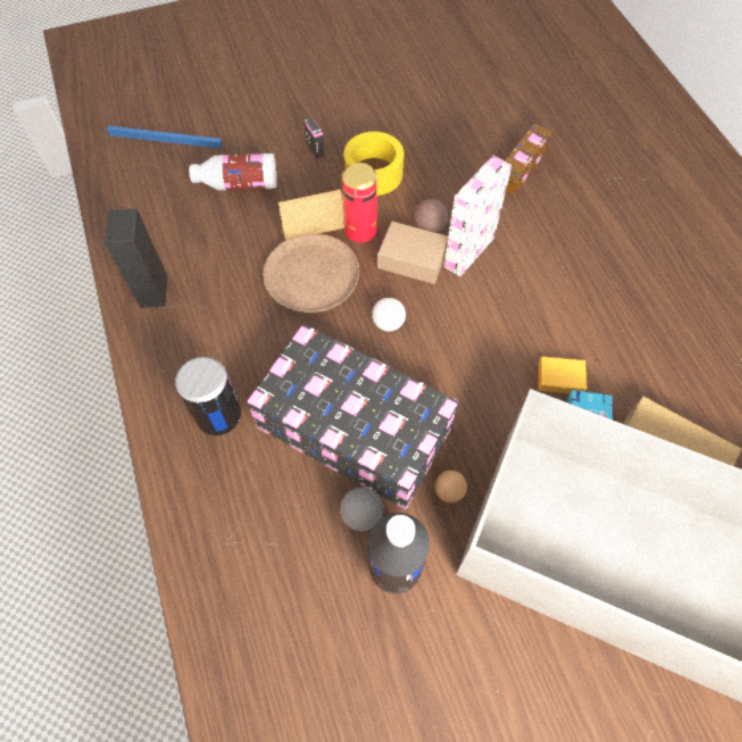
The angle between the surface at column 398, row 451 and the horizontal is 0 degrees.
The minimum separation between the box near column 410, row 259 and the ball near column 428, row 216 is 1.0 cm.
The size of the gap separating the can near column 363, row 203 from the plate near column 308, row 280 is 1.9 cm.
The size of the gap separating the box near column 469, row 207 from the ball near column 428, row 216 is 3.8 cm.
